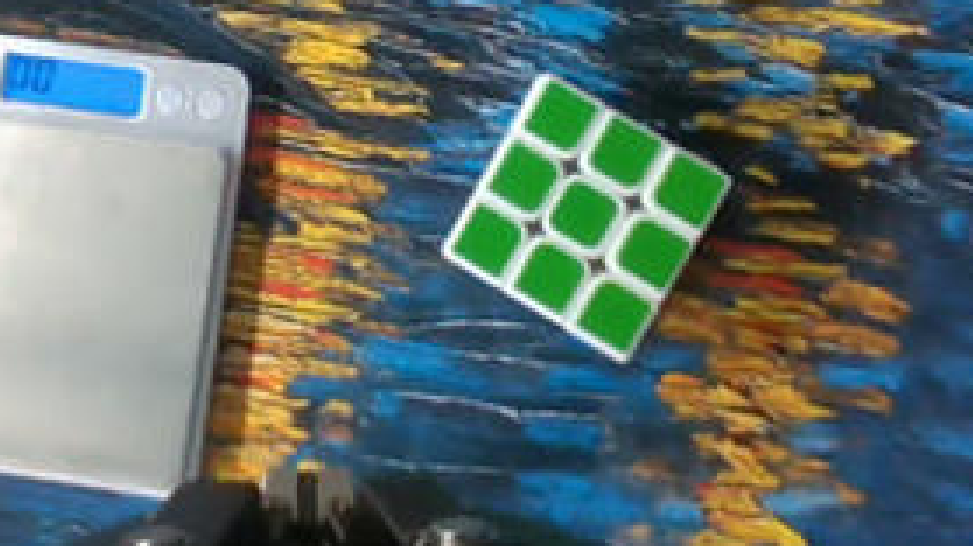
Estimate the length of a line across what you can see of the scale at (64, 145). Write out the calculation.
Physical size ≈ 12.5 cm
Edges: (19, 473), (80, 47)
Size in pixels = √((80 - 19)² + (473 - 47)²) = 430 px
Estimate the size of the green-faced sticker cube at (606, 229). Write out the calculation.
Physical size ≈ 5.5 cm
Edges: (491, 164), (680, 271)
Size in pixels = √((680 - 491)² + (271 - 164)²) = 217 px
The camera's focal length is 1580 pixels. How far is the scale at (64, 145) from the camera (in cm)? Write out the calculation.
Depth = focal length · physical size / size in pixels = 1580 · 12.5 / 430 = 45.9 cm
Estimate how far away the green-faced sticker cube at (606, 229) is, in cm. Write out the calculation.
Depth = focal length · physical size / size in pixels = 1580 · 5.5 / 217 = 40.0 cm
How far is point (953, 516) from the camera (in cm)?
44.4
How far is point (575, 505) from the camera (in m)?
0.455
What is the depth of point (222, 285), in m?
0.458
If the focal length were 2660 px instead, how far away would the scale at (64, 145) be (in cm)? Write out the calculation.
Depth = focal length · physical size / size in pixels = 2660 · 12.5 / 430 = 77.3 cm
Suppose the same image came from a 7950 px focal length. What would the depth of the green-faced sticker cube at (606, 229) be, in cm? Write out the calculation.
Depth = focal length · physical size / size in pixels = 7950 · 5.5 / 217 = 201.5 cm
